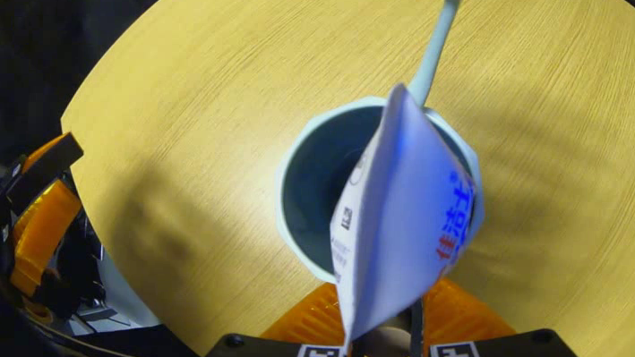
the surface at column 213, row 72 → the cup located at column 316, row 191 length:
13 inches
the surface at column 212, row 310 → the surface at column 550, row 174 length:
18 inches
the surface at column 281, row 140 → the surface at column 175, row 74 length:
9 inches
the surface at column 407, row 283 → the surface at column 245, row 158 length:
11 inches
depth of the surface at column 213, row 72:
14 inches
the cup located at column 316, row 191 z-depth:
5 inches
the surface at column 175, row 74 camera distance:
15 inches
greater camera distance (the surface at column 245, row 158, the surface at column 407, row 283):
The surface at column 245, row 158
